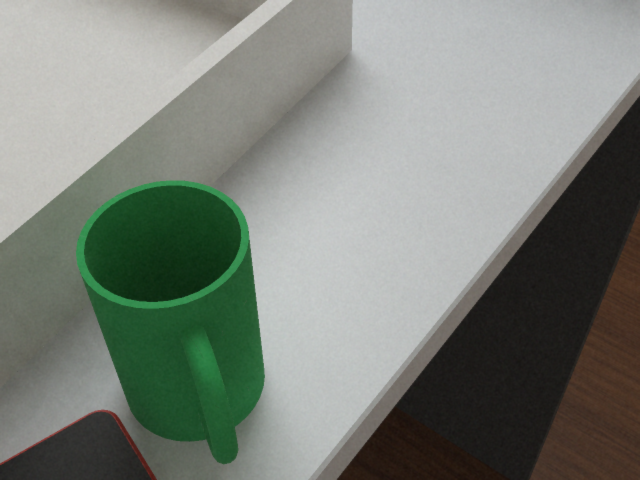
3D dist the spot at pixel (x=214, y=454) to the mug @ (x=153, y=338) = 2.0 inches.
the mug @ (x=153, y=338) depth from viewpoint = 12.0 inches.
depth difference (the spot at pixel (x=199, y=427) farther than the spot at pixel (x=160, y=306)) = 2.6 inches.
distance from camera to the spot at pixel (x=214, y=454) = 12.3 inches.
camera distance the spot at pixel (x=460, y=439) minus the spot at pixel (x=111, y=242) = 36.0 inches.
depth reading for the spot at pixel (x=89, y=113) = 20.3 inches.
